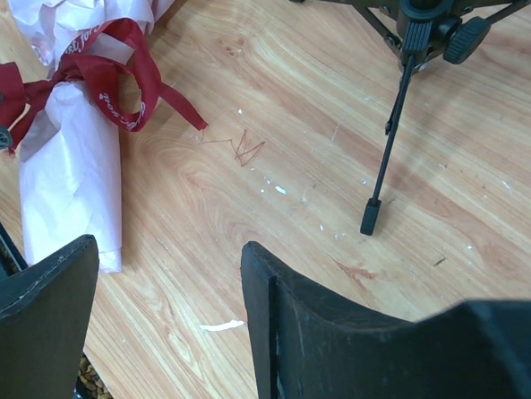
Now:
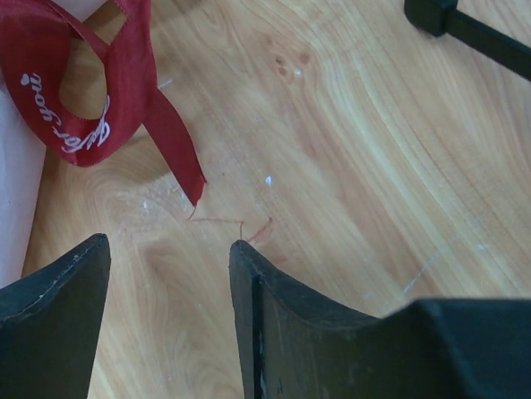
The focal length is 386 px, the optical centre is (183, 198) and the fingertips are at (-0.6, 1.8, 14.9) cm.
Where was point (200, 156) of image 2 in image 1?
[200, 113]
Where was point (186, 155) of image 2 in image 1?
[192, 114]
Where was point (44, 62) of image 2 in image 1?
[107, 86]
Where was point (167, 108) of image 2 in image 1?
[178, 95]
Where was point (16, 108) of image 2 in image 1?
[100, 111]
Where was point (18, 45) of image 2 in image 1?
[95, 81]
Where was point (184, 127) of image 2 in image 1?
[188, 102]
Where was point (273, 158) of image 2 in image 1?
[239, 99]
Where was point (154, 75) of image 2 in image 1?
[158, 74]
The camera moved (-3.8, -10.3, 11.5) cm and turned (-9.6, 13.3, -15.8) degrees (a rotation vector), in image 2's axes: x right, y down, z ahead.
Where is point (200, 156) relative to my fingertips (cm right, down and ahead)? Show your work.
Match in image 1: (200, 113)
Lens distortion: small
Corrected for the turn = (200, 113) rotated by (9.6, -13.3, 15.8) degrees = (143, 37)
Parallax in y = 37 − 156 = -119 px
Pixels from centre = 37 − 198 = -161 px
Depth = (focal length × move down − pixels from centre × move ahead) / parallax = (386 × (-10.3) − (-161) × 11.5) / (-119) = (-3975.8 − (-1851.5)) / (-119) = -2124.3 / (-119) = 17.9 cm
Right of the camera = (x − centre x) × depth / focal length = (200 − 183) × 17.9 / 386 = 0.8 cm
Down from the camera = (y − centre y) × depth / focal length = (156 − 198) × 17.9 / 386 = -1.9 cm
Offset = (right, down, depth) − fingertips = (0.8, -1.9, 17.9) − (-0.6, 1.8, 14.9) = (1.4, -3.7, 3.0) cm
Is that point where the fingertips would close? no
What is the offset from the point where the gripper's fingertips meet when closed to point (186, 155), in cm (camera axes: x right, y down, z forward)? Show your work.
Match in image 1: (192, 114)
Lens distortion: small
Corrected for the turn = (192, 114) rotated by (9.6, -13.3, 15.8) degrees = (134, 35)
Parallax in y = 35 − 155 = -120 px
Pixels from centre = 35 − 198 = -163 px
Depth = (focal length × move down − pixels from centre × move ahead) / parallax = (386 × (-10.3) − (-163) × 11.5) / (-120) = (-3975.8 − (-1874.5)) / (-120) = -2101.3 / (-120) = 17.5 cm
Right of the camera = (x − centre x) × depth / focal length = (186 − 183) × 17.5 / 386 = 0.1 cm
Down from the camera = (y − centre y) × depth / focal length = (155 − 198) × 17.5 / 386 = -1.9 cm
Offset = (right, down, depth) − fingertips = (0.1, -1.9, 17.5) − (-0.6, 1.8, 14.9) = (0.7, -3.7, 2.6) cm
Is that point where the fingertips would close? no
